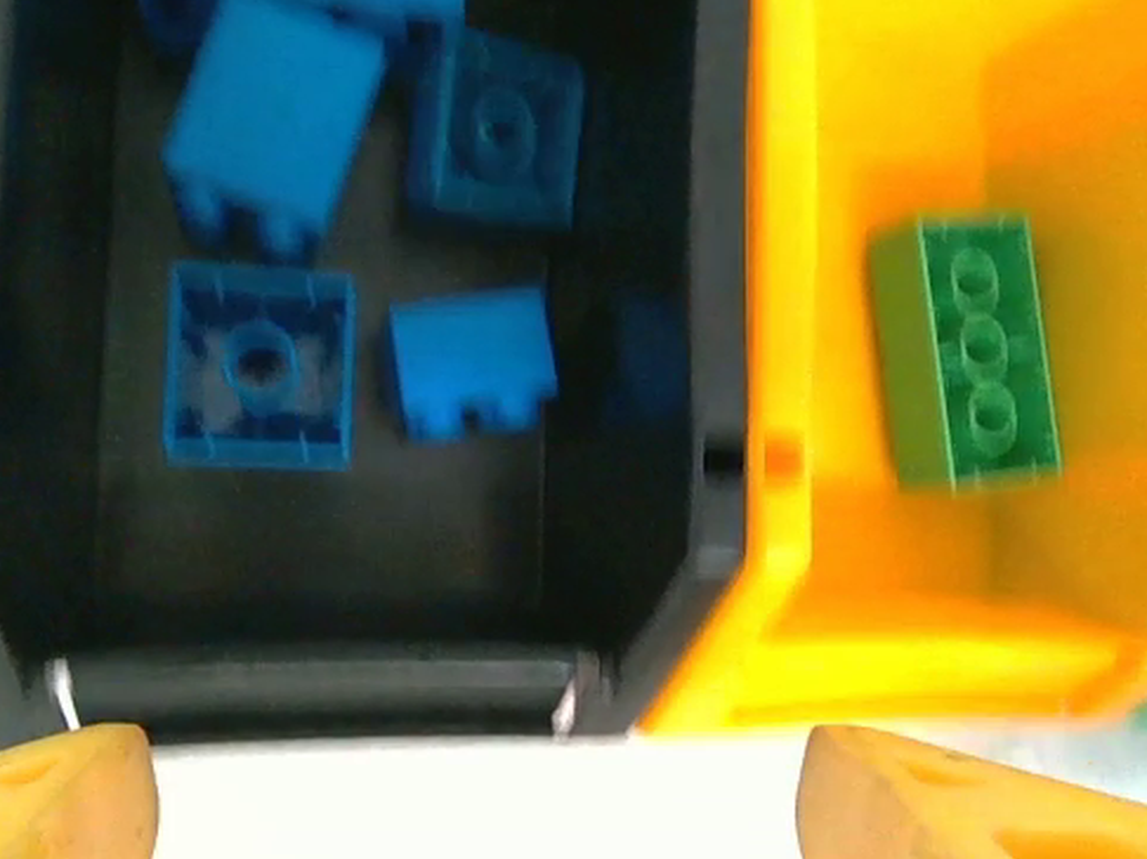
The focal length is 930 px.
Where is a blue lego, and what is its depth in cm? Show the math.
Position in the image: (260, 336)
Edges: (255, 468), (265, 268)
Apparent size = √((265 − 255)² + (468 − 268)²) = 200 px
Actual size ≈ 3.6 cm
Distance from the camera = focal length × actual size / apparent size = 930 × 3.6 / 200 = 16.7 cm
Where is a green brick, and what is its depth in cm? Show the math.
Position in the image: (952, 282)
Edges: (945, 220), (980, 484)
Apparent size = √((980 − 945)² + (484 − 220)²) = 266 px
Actual size ≈ 6.3 cm
Distance from the camera = focal length × actual size / apparent size = 930 × 6.3 / 266 = 22.0 cm
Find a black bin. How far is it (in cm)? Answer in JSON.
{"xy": [487, 584], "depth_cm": 21.2}
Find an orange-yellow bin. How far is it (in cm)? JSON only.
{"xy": [990, 34], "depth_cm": 22.5}
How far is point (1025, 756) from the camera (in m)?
0.24
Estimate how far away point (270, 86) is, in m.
0.17
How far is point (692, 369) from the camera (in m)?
0.14
